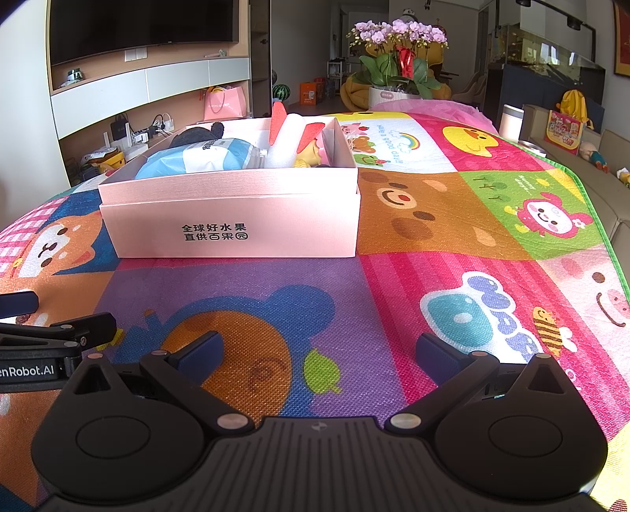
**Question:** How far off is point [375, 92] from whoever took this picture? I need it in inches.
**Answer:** about 41.1 in

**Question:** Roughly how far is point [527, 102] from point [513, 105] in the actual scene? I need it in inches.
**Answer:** about 4.5 in

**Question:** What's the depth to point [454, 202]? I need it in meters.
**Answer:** about 0.320 m

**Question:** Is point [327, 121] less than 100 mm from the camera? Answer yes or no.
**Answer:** no

